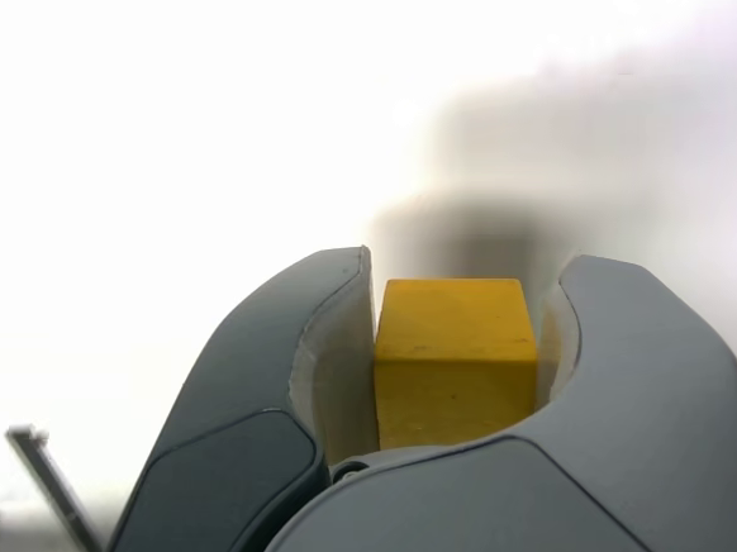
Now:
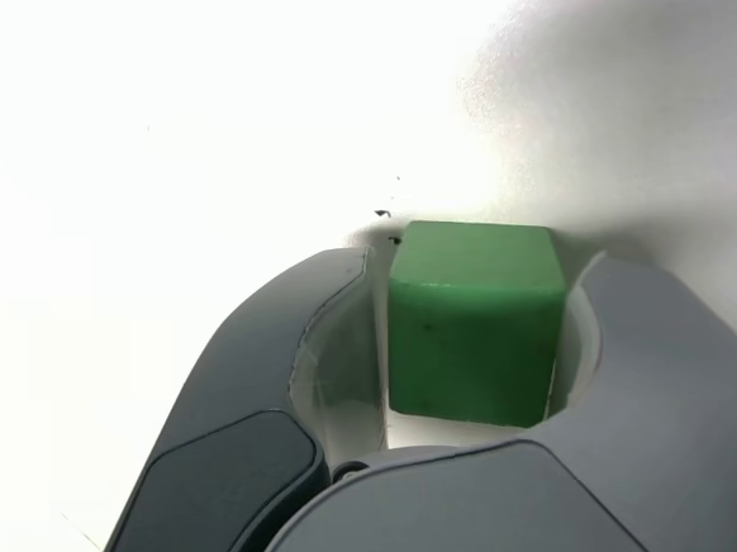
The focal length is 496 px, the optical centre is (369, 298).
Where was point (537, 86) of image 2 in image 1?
[661, 225]
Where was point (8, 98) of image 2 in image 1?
[335, 131]
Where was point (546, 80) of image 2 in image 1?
[666, 223]
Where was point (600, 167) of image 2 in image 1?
[675, 273]
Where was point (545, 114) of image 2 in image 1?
[659, 239]
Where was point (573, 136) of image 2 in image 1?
[668, 254]
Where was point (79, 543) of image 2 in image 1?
hidden
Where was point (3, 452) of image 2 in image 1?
[142, 375]
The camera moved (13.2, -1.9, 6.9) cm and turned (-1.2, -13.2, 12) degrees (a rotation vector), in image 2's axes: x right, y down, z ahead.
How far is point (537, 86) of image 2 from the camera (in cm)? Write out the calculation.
In image 1: (661, 225)
Lens distortion: small
Without the rotation = (661, 225) rotated by (1.2, 13.2, -12) degrees = (815, 116)
Parallax in x = 815 − 537 = 278 px
Pixels from centre = 815 − 369 = 446 px
Depth = (focal length × move right − pixels from centre × move ahead) / parallax = (496 × 13.2 − 446 × 6.9) / 278 = (6547.2 − 3077.4) / 278 = 3469.8 / 278 = 12.5 cm
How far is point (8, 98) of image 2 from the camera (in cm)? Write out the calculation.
In image 1: (335, 131)
Lens distortion: small
Without the rotation = (335, 131) rotated by (1.2, 13.2, -12) degrees = (414, 118)
Parallax in x = 414 − 8 = 406 px
Pixels from centre = 414 − 369 = 45 px
Depth = (focal length × move right − pixels from centre × move ahead) / parallax = (496 × 13.2 − 45 × 6.9) / 406 = (6547.2 − 310.5) / 406 = 6236.7 / 406 = 15.4 cm
